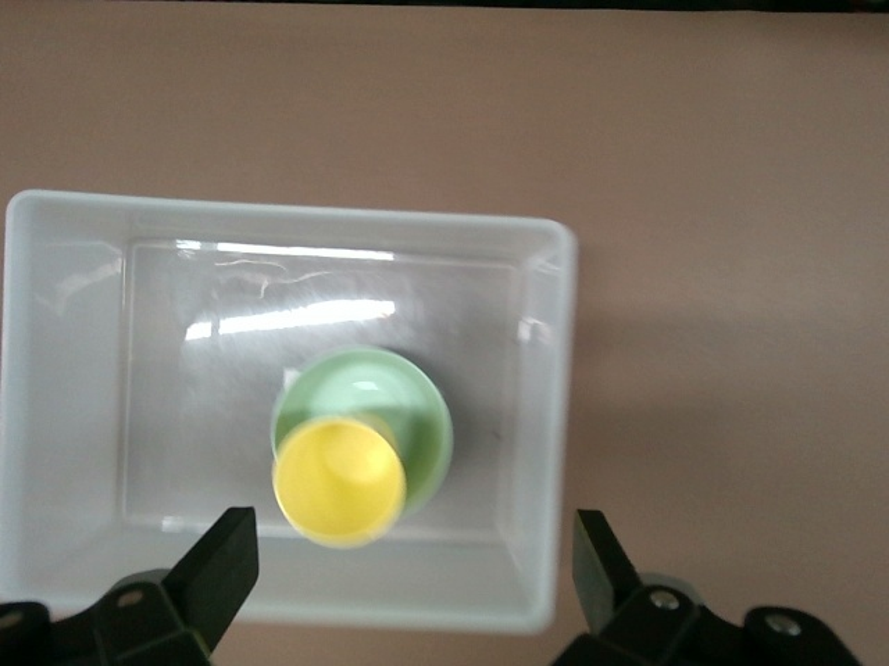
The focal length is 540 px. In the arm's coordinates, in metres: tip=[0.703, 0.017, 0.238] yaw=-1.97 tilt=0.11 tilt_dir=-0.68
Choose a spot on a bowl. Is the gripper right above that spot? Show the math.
Bowl: pixel (411, 416)
Spot straight below the gripper: (426, 430)
Gap right in the picture ~ -0.011 m
Gap up in the picture ~ 0.007 m
Picture right, in the arm's axes = (cos(yaw), sin(yaw)) = (cos(-1.97), sin(-1.97)) = (-0.389, -0.921)
Picture up, in the arm's axes = (-sin(yaw), cos(yaw)) = (0.921, -0.389)
Move = gap right * picture right + gap up * picture up = -0.011 * (-0.389, -0.921) + 0.007 * (0.921, -0.389) = (0.011, 0.007) m
Goal = tip + move = (0.703, 0.017) + (0.011, 0.007) = (0.714, 0.024) m
Distance to move = sqrt(0.011**2 + 0.007**2) = 0.013 m
Lined up (within 0.02 m)? 0.013 < 0.02, so yes
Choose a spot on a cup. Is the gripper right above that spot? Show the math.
Cup: pixel (341, 482)
Spot straight below the gripper: (426, 430)
Gap right in the picture ~ -0.050 m
Gap up in the picture ~ -0.021 m
Picture right, in the arm's axes = (cos(yaw), sin(yaw)) = (cos(-1.97), sin(-1.97)) = (-0.389, -0.921)
Picture up, in the arm's axes = (-sin(yaw), cos(yaw)) = (0.921, -0.389)
Move = gap right * picture right + gap up * picture up = -0.050 * (-0.389, -0.921) + (-0.021) * (0.921, -0.389) = (0.000, 0.054) m
Goal = tip + move = (0.703, 0.017) + (0.000, 0.054) = (0.703, 0.071) m
Distance to move = sqrt(0.000**2 + 0.054**2) = 0.054 m
Lined up (within 0.02 m)? 0.054 >= 0.02, so no
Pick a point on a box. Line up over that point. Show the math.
Box: pixel (552, 416)
Spot straight below the gripper: (426, 430)
Gap right in the picture ~ 0.076 m
Gap up in the picture ~ 0.017 m
Picture right, in the arm's axes = (cos(yaw), sin(yaw)) = (cos(-1.97), sin(-1.97)) = (-0.389, -0.921)
Picture up, in the arm's axes = (-sin(yaw), cos(yaw)) = (0.921, -0.389)
Move = gap right * picture right + gap up * picture up = 0.076 * (-0.389, -0.921) + 0.017 * (0.921, -0.389) = (-0.014, -0.077) m
Goal = tip + move = (0.703, 0.017) + (-0.014, -0.077) = (0.689, -0.060) m
Distance to move = sqrt((-0.014)**2 + (-0.077)**2) = 0.078 m
Lined up before moving (within 0.02 m)? 0.078 >= 0.02, so no
